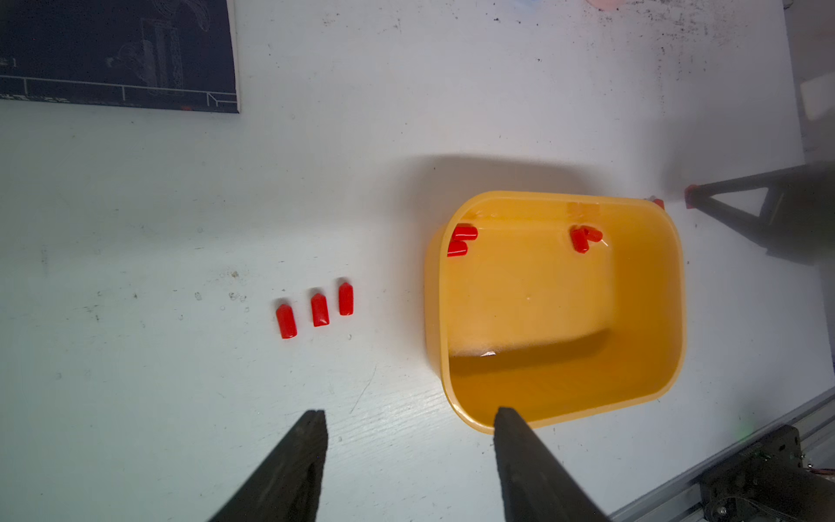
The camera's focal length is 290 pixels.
Operator: Current distance from fingertips to the shallow yellow-orange plastic storage box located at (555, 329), in cm?
Robot: 25.4 centimeters
